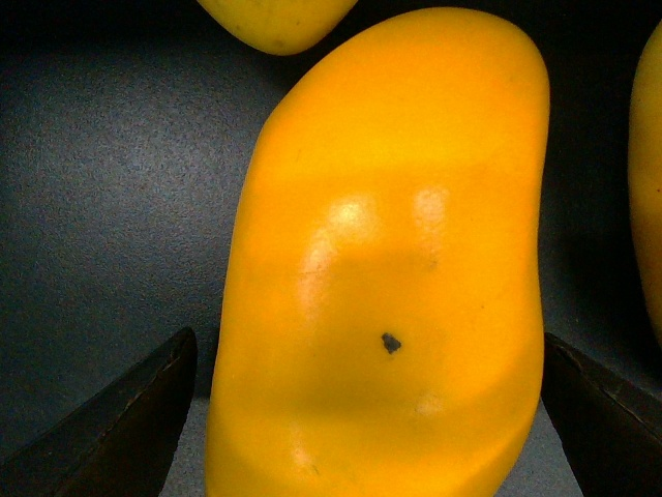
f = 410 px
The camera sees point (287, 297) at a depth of 6.6 centimetres.
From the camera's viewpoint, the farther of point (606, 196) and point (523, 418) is point (606, 196).
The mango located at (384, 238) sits 6.5 centimetres from the camera.
